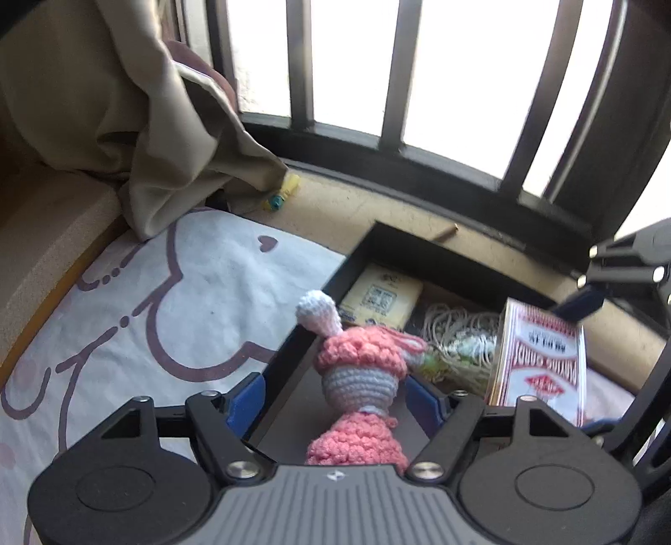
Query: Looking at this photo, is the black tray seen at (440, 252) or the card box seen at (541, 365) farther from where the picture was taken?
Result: Seen from the camera, of the black tray seen at (440, 252) and the card box seen at (541, 365) the further one is the black tray.
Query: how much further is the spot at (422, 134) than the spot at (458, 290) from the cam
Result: Compared with the spot at (458, 290), the spot at (422, 134) is farther from the lens by 6.9 cm.
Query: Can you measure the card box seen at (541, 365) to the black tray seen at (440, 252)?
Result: The distance from the card box seen at (541, 365) to the black tray seen at (440, 252) is 12.9 cm.
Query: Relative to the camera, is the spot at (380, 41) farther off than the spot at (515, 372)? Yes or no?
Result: Yes
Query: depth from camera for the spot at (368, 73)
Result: The z-distance from the camera to the spot at (368, 73) is 28.8 cm.
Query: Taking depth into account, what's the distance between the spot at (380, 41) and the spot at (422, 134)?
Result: As the crow flies, the spot at (380, 41) to the spot at (422, 134) is 12.7 cm.
